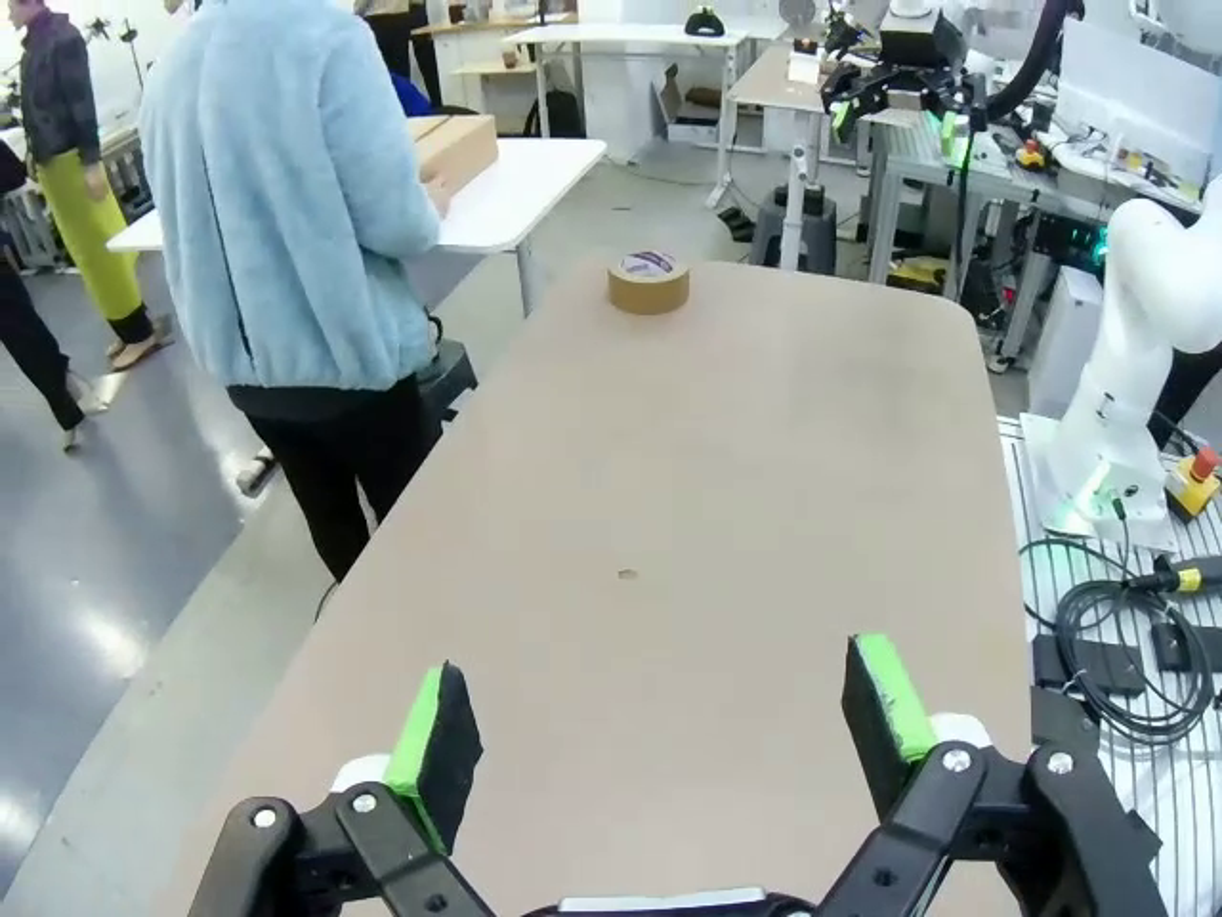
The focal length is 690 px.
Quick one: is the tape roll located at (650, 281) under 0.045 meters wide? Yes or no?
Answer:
No
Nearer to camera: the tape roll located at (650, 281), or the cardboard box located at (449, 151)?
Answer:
The tape roll
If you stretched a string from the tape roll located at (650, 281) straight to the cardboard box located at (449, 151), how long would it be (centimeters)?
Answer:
65.3 centimeters
